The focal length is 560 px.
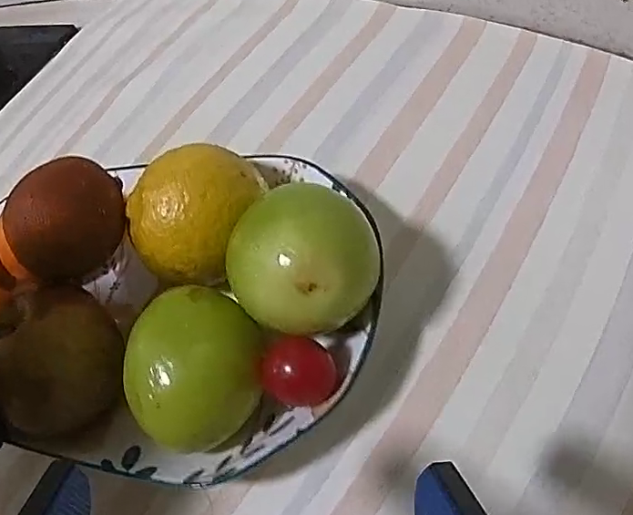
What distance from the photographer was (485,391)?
0.683 ft

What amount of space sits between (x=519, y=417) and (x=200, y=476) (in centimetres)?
12.2

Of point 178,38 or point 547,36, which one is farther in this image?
point 178,38

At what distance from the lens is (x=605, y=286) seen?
218 millimetres

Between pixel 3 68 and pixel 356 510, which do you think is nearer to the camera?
pixel 356 510

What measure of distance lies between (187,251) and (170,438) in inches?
2.91

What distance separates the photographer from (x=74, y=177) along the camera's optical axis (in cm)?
21.8

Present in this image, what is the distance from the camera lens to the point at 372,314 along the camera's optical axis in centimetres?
20.5

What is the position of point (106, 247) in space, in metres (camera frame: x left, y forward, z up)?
(0.088, 0.225, 0.005)

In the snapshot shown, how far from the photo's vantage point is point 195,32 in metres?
0.415

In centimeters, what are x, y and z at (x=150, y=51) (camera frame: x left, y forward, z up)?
(12.8, 42.0, 16.9)

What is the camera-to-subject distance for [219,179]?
221 mm

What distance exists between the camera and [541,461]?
18.7 centimetres

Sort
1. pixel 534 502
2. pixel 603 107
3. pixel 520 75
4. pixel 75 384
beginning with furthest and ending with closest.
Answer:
pixel 520 75, pixel 603 107, pixel 75 384, pixel 534 502

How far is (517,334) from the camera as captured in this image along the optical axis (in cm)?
21.7

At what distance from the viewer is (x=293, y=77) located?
0.346 metres

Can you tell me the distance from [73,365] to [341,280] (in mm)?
109

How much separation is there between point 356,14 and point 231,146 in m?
0.139

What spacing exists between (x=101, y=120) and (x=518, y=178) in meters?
0.288

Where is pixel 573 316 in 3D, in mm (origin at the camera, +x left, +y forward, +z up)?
(-107, 215, -22)

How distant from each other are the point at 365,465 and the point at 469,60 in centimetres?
23.7

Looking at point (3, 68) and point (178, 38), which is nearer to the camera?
point (178, 38)

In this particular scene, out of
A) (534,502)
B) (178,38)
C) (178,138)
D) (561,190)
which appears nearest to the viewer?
(534,502)
